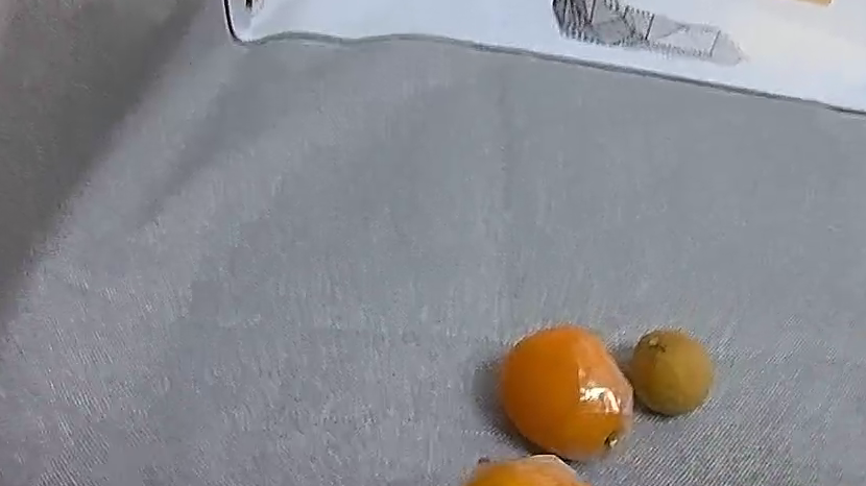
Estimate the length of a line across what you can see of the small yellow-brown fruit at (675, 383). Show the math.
Physical span ≈ 2.9 cm
Edge pixels: (656, 330), (687, 413)
Span in the image = √((687 − 656)² + (413 − 330)²) = 89 px
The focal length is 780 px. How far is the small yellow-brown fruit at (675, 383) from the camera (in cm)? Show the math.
Depth = focal length × physical span ÷ span in the image = 780 × 2.9 ÷ 89 = 25.4 cm
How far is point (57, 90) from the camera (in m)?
0.18
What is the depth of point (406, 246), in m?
0.28
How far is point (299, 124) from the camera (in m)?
0.32
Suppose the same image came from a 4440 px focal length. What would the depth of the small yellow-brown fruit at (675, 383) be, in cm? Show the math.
Depth = focal length × physical span ÷ span in the image = 4440 × 2.9 ÷ 89 = 144.7 cm
